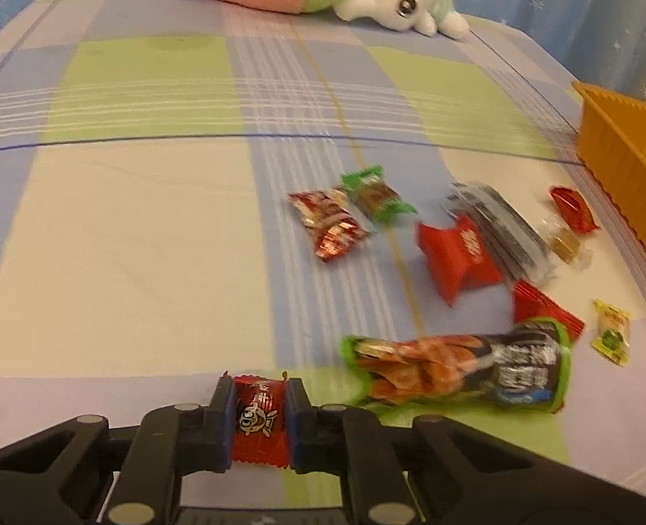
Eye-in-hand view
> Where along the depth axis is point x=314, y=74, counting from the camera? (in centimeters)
37.7 cm
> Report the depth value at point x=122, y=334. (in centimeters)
19.1 cm
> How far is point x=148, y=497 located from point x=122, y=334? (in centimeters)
14.7 cm
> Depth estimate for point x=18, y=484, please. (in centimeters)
5.4 cm
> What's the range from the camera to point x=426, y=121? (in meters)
0.365 m
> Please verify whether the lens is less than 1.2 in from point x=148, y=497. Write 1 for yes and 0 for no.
0
